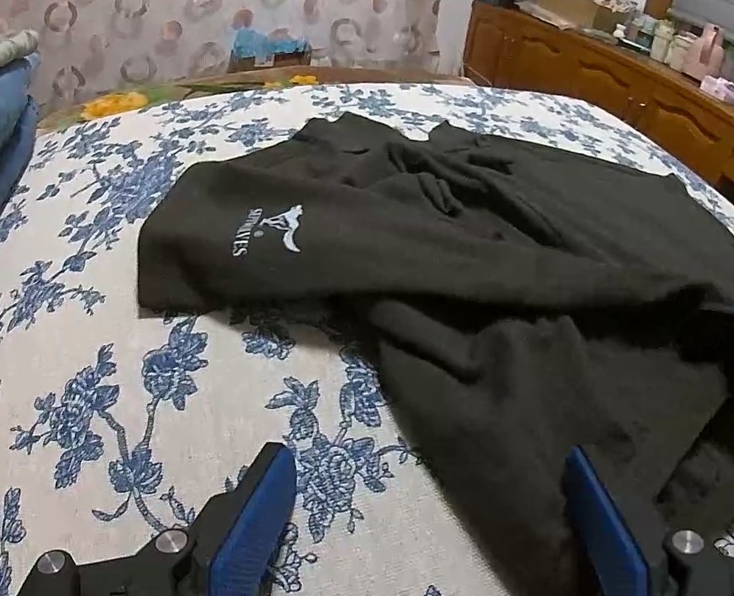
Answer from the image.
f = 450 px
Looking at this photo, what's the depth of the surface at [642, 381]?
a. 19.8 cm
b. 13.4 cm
b. 13.4 cm
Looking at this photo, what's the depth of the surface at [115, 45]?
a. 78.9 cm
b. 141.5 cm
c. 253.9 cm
b. 141.5 cm
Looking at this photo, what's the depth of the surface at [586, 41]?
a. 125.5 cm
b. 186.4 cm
a. 125.5 cm
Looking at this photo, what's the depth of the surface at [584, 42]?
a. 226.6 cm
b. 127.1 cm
b. 127.1 cm
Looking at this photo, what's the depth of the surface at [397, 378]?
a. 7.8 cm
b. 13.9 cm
b. 13.9 cm
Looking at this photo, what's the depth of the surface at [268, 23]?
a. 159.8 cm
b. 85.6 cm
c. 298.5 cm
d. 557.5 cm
a. 159.8 cm
